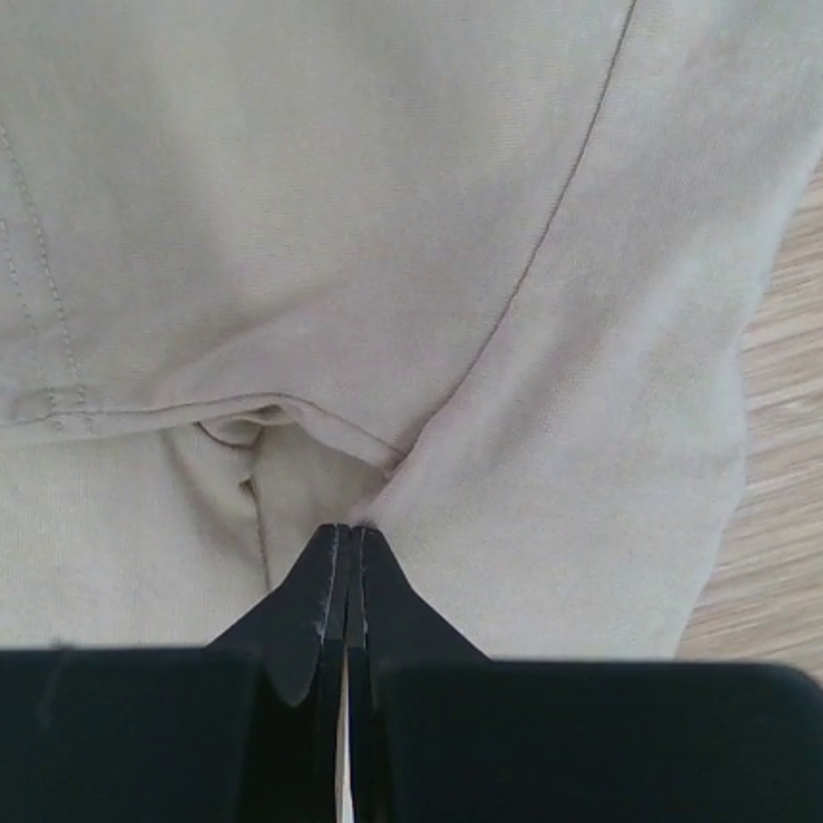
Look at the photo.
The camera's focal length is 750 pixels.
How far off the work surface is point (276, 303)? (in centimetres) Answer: 0.0
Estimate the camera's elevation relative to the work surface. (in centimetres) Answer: 17.0
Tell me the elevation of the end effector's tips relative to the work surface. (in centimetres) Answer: 3.7
